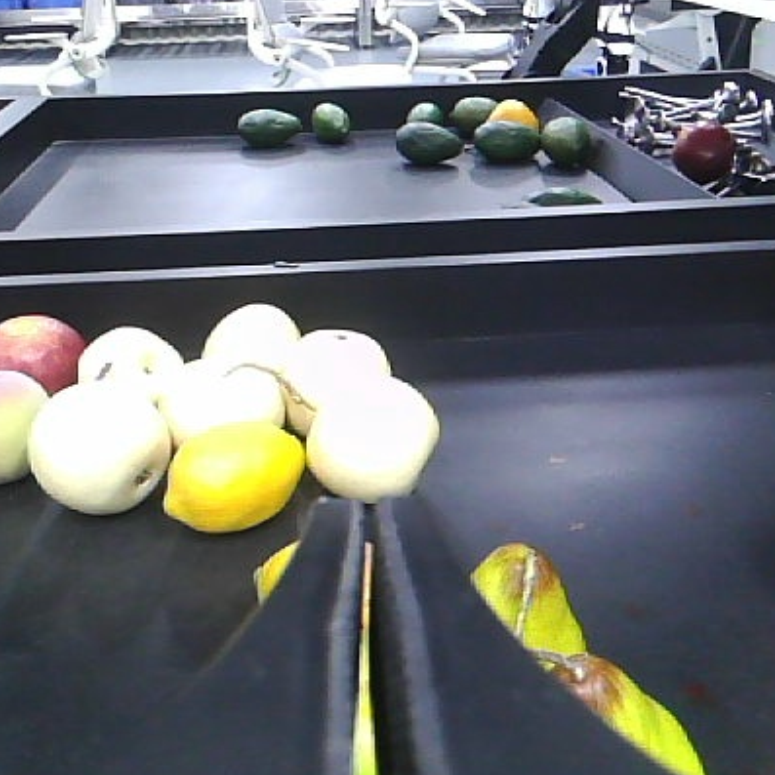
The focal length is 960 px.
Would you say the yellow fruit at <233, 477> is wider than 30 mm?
yes
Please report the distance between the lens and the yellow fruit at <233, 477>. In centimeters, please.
The camera is 57.4 cm from the yellow fruit at <233, 477>.
